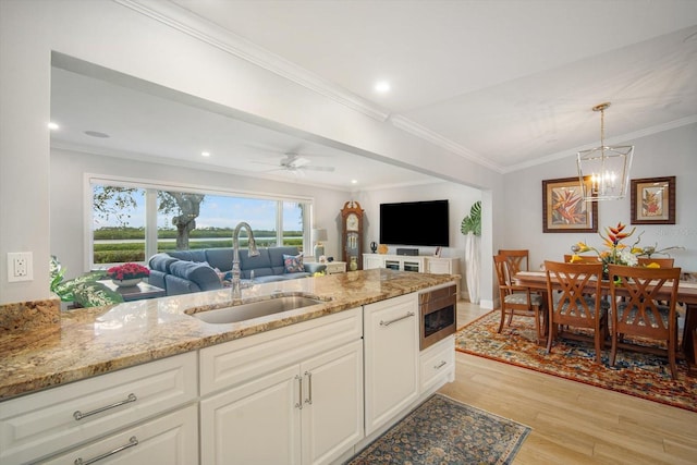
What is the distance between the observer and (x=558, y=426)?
86.4 inches

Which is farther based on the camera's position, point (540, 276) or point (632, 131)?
point (632, 131)

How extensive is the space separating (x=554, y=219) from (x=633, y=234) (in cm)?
100

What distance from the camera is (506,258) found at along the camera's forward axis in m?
4.34

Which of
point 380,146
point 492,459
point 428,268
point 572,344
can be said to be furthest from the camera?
point 428,268

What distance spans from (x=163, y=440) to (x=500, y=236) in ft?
18.7

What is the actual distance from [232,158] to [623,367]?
536cm

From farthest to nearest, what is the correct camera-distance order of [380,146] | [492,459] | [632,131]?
[632,131]
[380,146]
[492,459]

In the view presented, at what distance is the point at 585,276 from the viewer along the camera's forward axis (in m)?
3.18

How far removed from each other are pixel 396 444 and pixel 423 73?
2.53 meters

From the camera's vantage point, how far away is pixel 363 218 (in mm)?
7820

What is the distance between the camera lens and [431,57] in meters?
2.16

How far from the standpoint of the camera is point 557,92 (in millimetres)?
2975

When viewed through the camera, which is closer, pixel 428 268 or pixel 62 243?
pixel 62 243

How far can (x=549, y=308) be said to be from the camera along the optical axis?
345cm

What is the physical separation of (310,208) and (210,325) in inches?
238

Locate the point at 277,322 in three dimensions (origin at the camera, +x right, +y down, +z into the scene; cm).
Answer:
(-31, 39, 138)

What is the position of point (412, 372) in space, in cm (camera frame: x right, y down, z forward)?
(44, 98, 225)

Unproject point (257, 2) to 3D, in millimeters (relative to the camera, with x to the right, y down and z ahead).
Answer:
(-447, -1130, 1587)

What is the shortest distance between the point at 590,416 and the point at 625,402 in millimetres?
438

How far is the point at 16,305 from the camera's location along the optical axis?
47.4 inches

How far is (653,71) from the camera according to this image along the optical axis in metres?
2.81

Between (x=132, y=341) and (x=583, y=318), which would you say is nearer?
(x=132, y=341)
